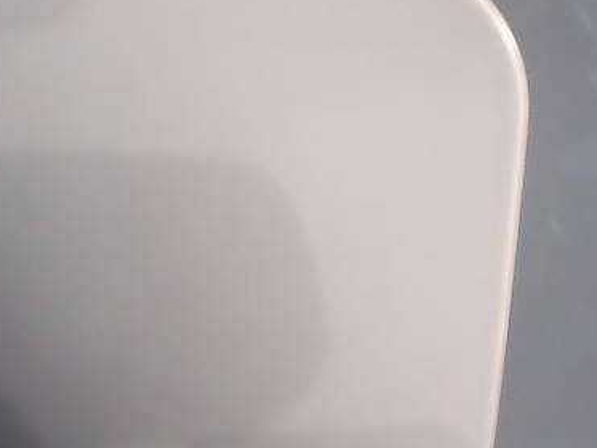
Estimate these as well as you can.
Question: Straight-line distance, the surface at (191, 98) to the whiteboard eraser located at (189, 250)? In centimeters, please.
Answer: Around 1.4 cm.

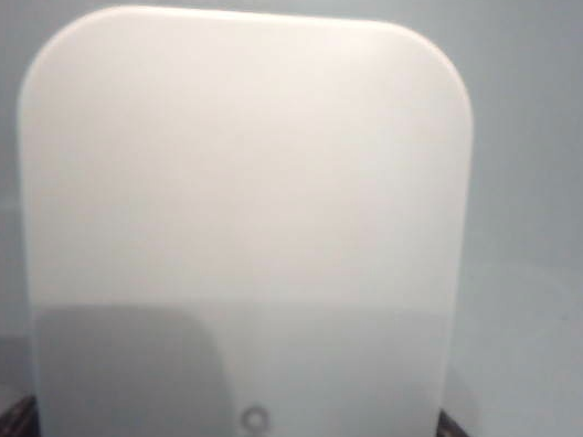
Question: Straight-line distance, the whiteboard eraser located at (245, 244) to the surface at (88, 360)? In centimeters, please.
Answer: Around 2.7 cm.

